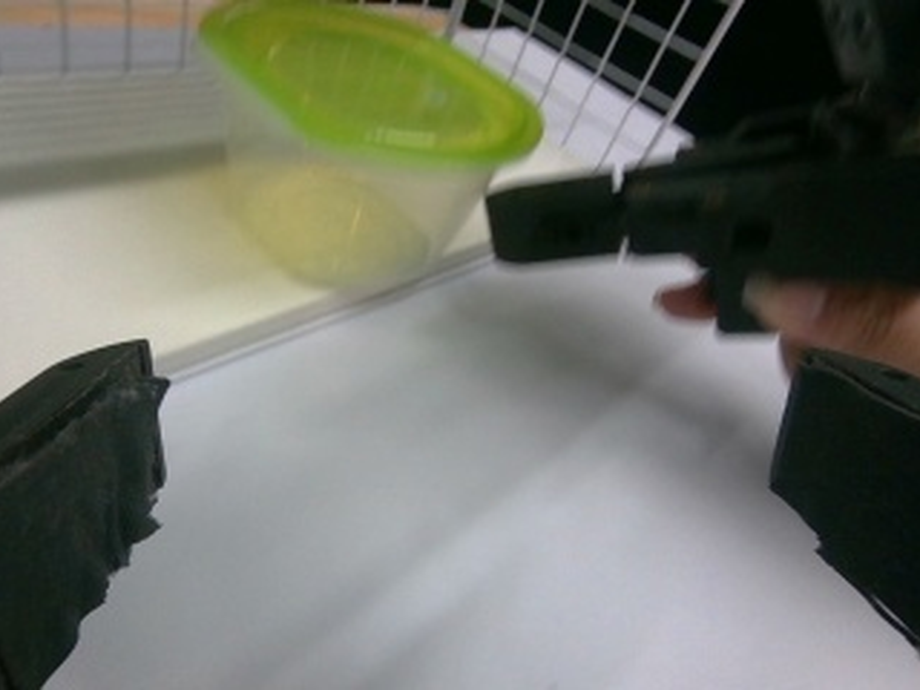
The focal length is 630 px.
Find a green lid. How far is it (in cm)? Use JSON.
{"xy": [375, 90], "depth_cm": 23.1}
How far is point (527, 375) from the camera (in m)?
0.233
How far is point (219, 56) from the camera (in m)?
0.176
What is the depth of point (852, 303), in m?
0.159
